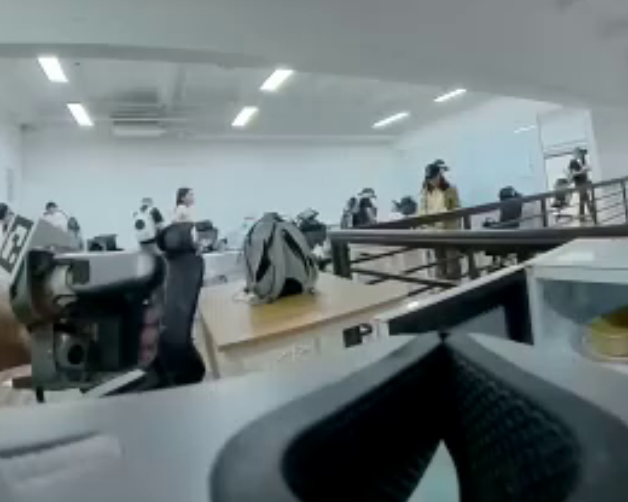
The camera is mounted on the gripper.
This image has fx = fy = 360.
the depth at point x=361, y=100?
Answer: 5449mm
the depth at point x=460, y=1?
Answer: 2834mm
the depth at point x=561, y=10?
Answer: 3338mm
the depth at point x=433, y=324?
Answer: 613mm
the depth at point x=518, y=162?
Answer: 4638mm
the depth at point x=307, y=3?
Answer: 2359mm
